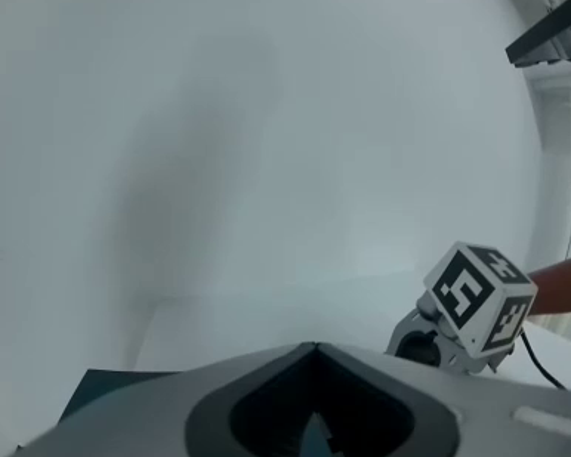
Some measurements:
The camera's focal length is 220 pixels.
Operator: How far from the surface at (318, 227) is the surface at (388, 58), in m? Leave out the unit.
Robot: 0.504
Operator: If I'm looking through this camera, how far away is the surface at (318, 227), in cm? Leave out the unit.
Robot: 52.5
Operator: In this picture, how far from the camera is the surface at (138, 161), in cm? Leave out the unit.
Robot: 42.6
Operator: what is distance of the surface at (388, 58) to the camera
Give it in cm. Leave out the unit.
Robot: 48.8
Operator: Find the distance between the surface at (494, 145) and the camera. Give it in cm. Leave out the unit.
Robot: 57.0
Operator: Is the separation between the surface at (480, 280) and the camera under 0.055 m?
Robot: no
